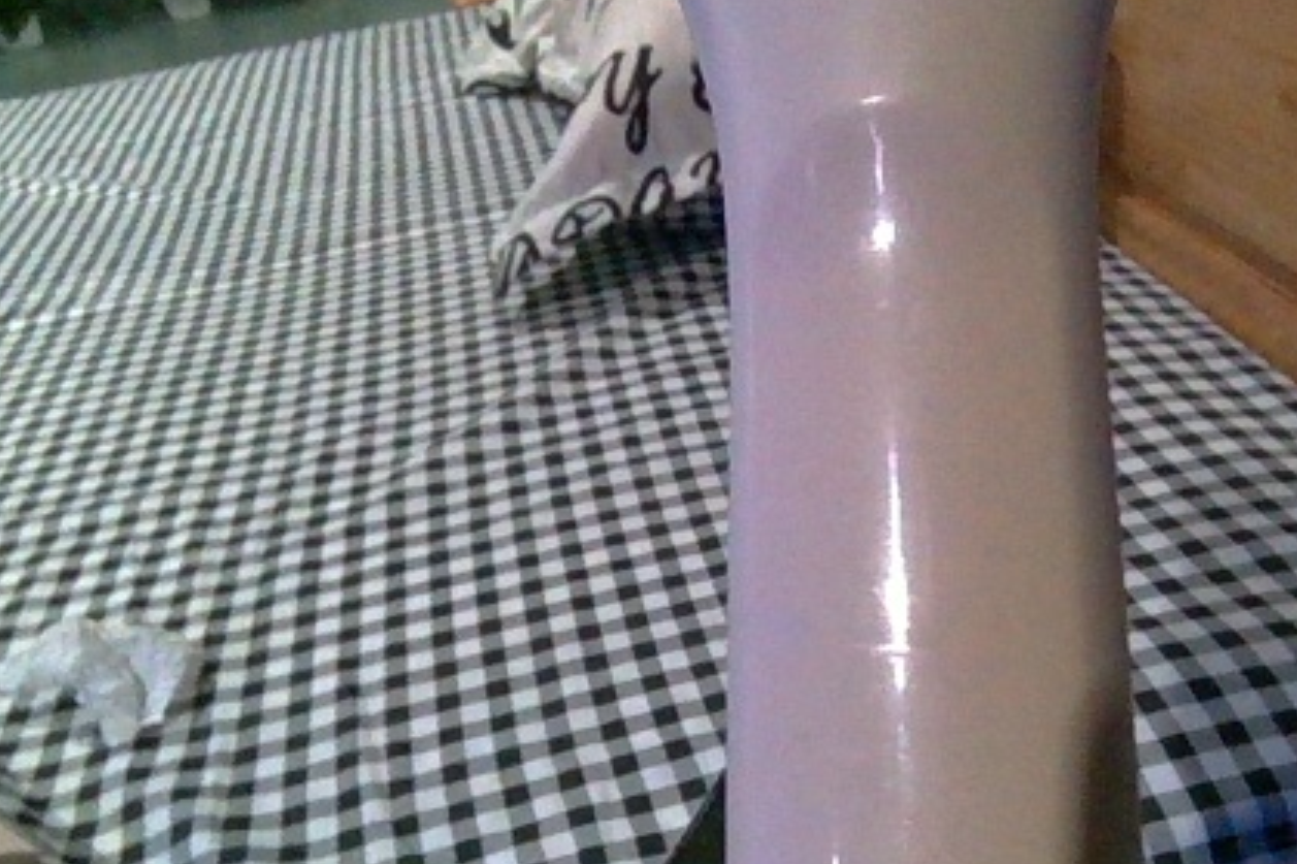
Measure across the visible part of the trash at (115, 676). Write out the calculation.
True size ≈ 6.3 cm
Opposite edges: (35, 637), (171, 704)
Size in the image = √((171 − 35)² + (704 − 637)²) = 152 px
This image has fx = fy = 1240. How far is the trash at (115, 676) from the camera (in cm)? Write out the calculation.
Distance from the camera = focal length × true size ÷ size in the image = 1240 × 6.3 ÷ 152 = 51.4 cm
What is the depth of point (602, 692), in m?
0.53
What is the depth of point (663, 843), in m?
0.46
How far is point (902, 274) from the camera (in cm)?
7.4
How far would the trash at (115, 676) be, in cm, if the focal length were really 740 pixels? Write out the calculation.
Distance from the camera = focal length × true size ÷ size in the image = 740 × 6.3 ÷ 152 = 30.7 cm
